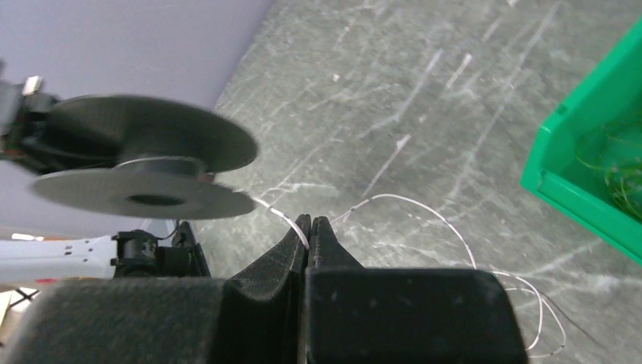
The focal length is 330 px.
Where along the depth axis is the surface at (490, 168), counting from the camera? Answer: About 33.2 cm.
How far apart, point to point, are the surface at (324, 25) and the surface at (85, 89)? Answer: About 50.5 cm.
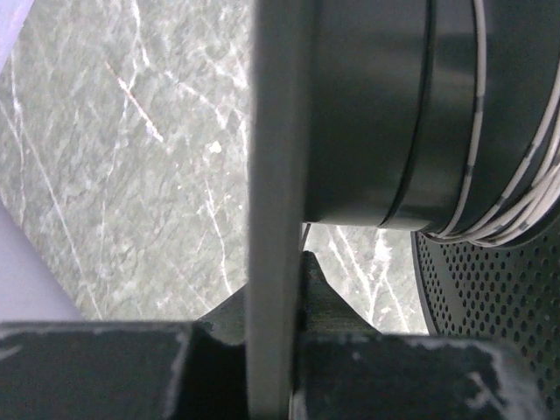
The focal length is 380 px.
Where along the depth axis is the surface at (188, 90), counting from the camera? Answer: About 37.2 cm.
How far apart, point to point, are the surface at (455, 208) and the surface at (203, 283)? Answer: About 35.6 cm.
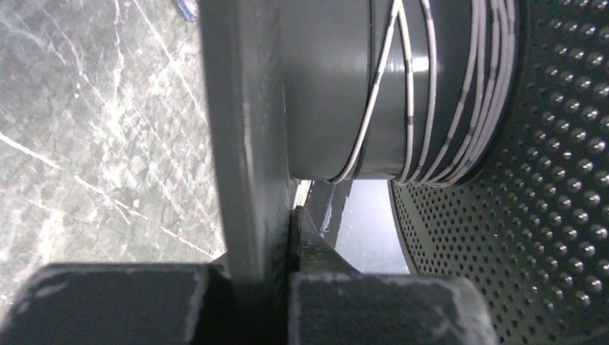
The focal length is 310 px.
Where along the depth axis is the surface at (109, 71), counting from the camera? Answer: About 33.2 cm.
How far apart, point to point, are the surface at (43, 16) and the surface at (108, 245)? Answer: About 22.9 cm.
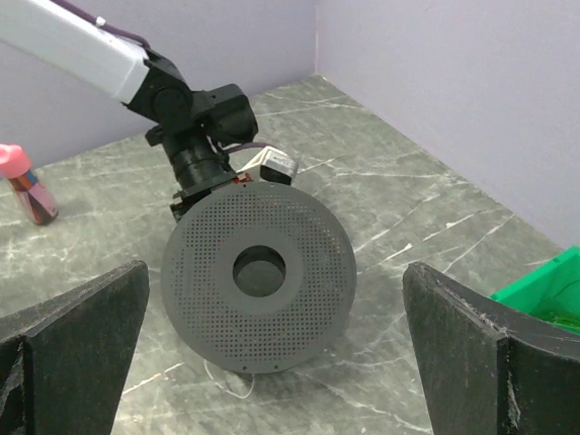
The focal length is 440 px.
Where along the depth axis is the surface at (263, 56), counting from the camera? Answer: About 91.5 cm.
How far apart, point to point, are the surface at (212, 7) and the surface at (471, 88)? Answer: About 48.5 cm.
